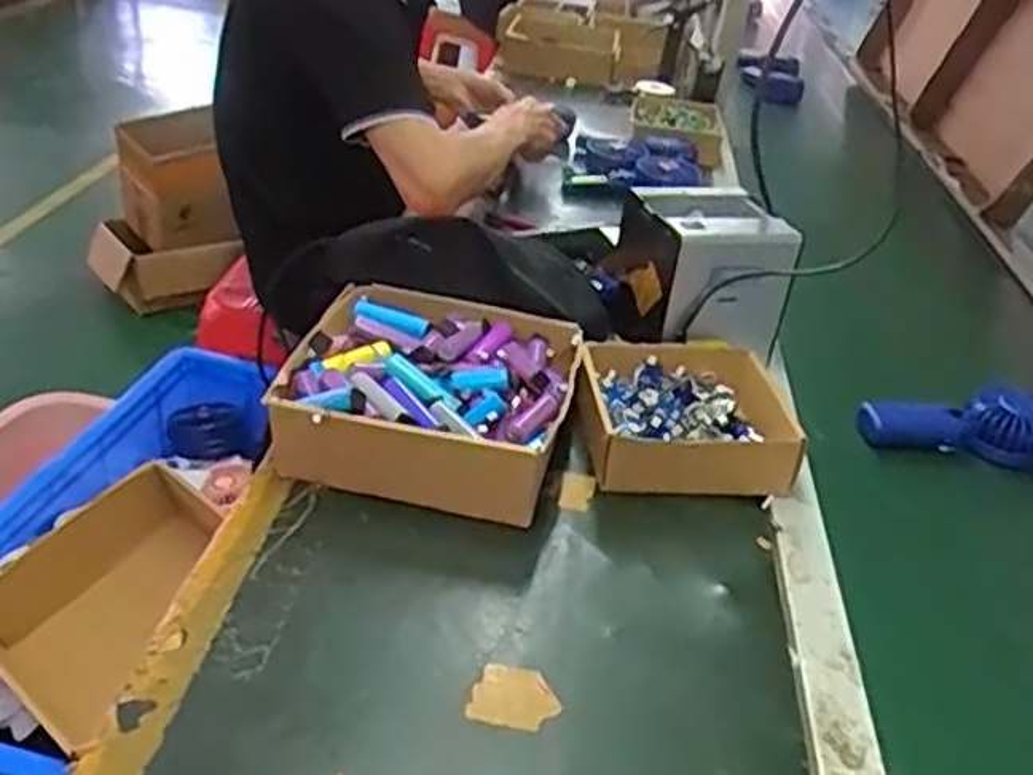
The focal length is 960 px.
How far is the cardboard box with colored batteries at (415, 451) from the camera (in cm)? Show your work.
Opposite edges: (278, 371), (559, 432)
Actual size ≈ 23.0 cm
Size in pixels = √((559 − 278)² + (432 − 371)²) = 288 px
Depth = focal length × actual size ÷ size in pixels = 960 × 23.0 ÷ 288 = 76.7 cm
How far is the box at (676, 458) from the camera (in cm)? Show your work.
Opposite edges: (576, 422), (799, 423)
Actual size ≈ 18.7 cm
Size in pixels = √((799 − 576)² + (423 − 422)²) = 223 px
Depth = focal length × actual size ÷ size in pixels = 960 × 18.7 ÷ 223 = 80.5 cm
